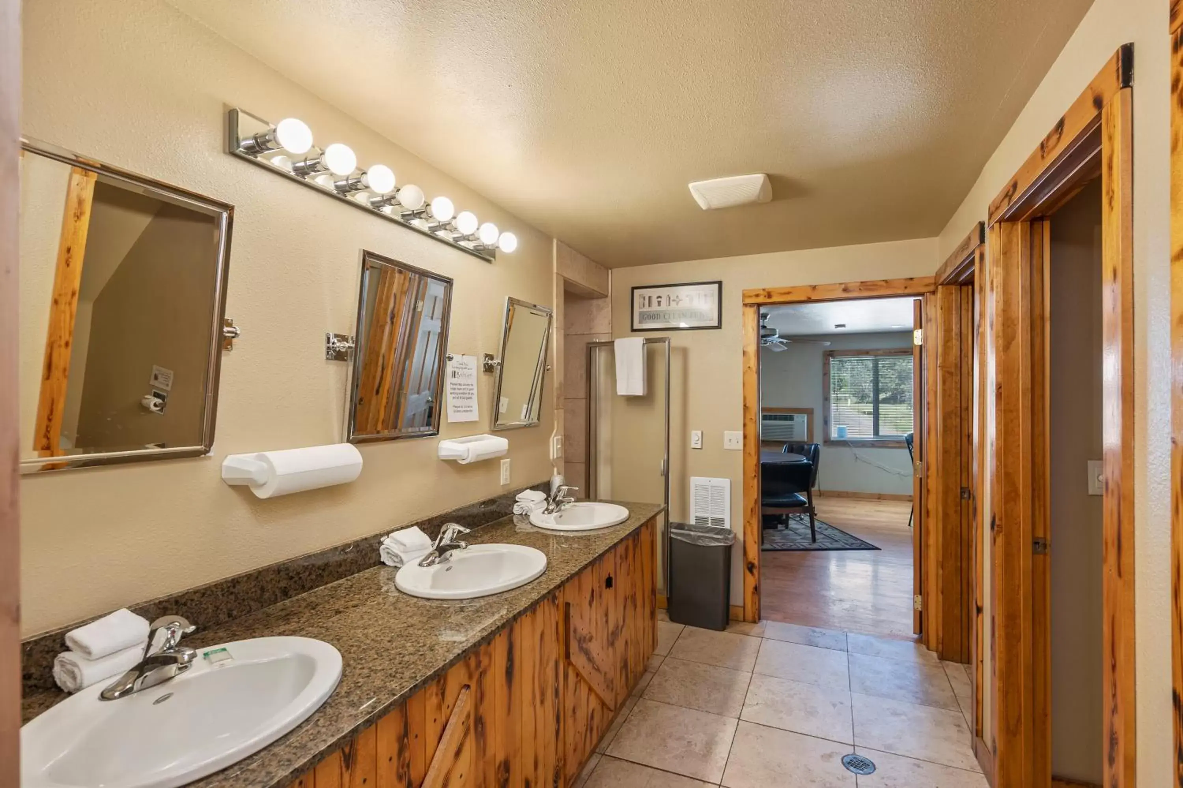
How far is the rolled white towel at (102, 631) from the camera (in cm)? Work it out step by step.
Opposite edges: (69, 649), (148, 620)
Actual size ≈ 16.3 cm
Size in the image = sqrt((148 - 69)^2 + (649 - 620)^2) = 84 px
Focal length ≈ 560 px
Depth = focal length * actual size / size in the image = 560 * 16.3 / 84 = 108.7 cm
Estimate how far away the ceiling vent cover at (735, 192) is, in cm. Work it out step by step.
Opposite edges: (692, 197), (771, 186)
Actual size ≈ 31.8 cm
Size in the image = sqrt((771 - 692)^2 + (197 - 186)^2) = 80 px
Depth = focal length * actual size / size in the image = 560 * 31.8 / 80 = 222.6 cm
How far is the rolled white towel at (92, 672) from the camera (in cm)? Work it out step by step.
Opposite edges: (52, 669), (141, 659)
Actual size ≈ 16.7 cm
Size in the image = sqrt((141 - 52)^2 + (669 - 659)^2) = 90 px
Depth = focal length * actual size / size in the image = 560 * 16.7 / 90 = 103.9 cm
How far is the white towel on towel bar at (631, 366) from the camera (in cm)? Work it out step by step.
Opposite edges: (629, 337), (630, 396)
Actual size ≈ 37.1 cm
Size in the image = sqrt((630 - 629)^2 + (396 - 337)^2) = 59 px
Depth = focal length * actual size / size in the image = 560 * 37.1 / 59 = 352.1 cm
